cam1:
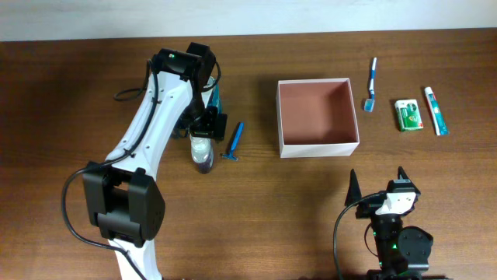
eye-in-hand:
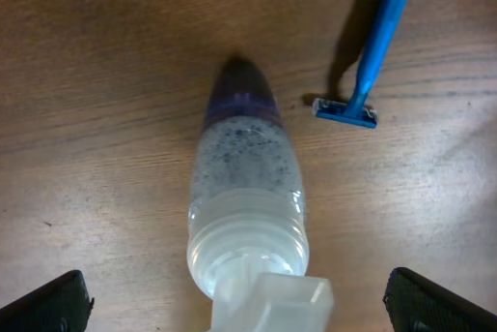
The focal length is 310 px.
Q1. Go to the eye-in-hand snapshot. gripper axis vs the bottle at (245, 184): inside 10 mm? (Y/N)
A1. N

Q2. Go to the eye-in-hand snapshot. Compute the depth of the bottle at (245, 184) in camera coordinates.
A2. Approximately 107 mm

